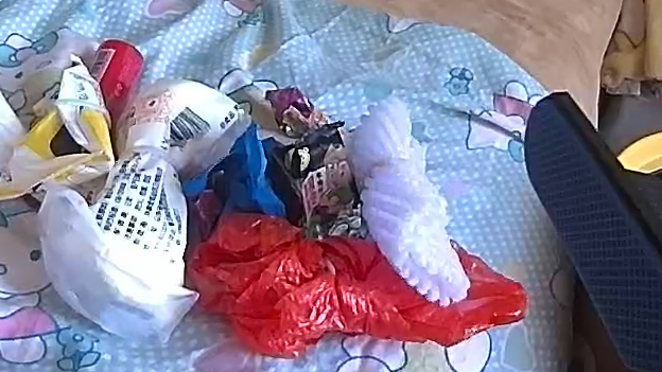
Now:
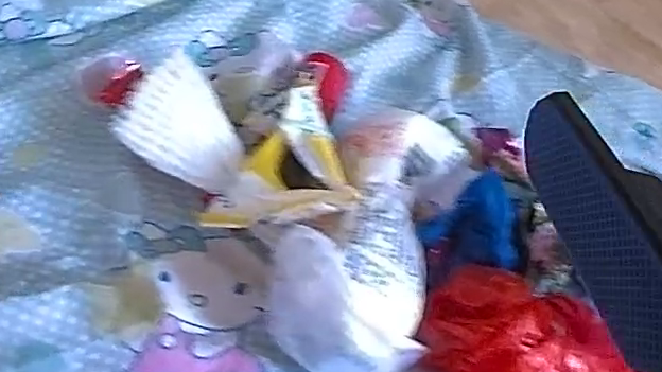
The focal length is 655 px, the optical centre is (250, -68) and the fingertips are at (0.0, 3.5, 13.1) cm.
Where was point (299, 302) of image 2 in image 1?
[62, 256]
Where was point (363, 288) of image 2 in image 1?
[118, 239]
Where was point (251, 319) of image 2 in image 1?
[47, 282]
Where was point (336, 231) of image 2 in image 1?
[98, 191]
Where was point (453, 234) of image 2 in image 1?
[218, 187]
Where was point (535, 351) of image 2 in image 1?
[300, 289]
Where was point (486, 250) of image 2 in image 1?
[248, 198]
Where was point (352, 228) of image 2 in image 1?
[109, 186]
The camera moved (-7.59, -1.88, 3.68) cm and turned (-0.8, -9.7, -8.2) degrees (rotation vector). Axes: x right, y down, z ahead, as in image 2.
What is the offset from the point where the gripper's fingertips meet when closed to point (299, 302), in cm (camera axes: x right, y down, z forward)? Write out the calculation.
Same point in image 1: (62, 256)
Lens distortion: too large to triangulate
Estimated depth ~ 22.9 cm
Right of the camera ~ 2.0 cm
Down from the camera ~ 14.7 cm
Offset = (right, down, depth) - fingertips = (2.0, 14.7, 22.9) - (0.0, 3.5, 13.1) = (2.0, 11.2, 9.8) cm
Between the fingers? no
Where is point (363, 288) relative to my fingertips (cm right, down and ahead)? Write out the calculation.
Same point in image 1: (118, 239)
Lens distortion: too large to triangulate
Estimated depth ~ 22.6 cm
Right of the camera ~ 4.5 cm
Down from the camera ~ 14.0 cm
Offset = (right, down, depth) - fingertips = (4.5, 14.0, 22.6) - (0.0, 3.5, 13.1) = (4.5, 10.5, 9.5) cm
Between the fingers? no
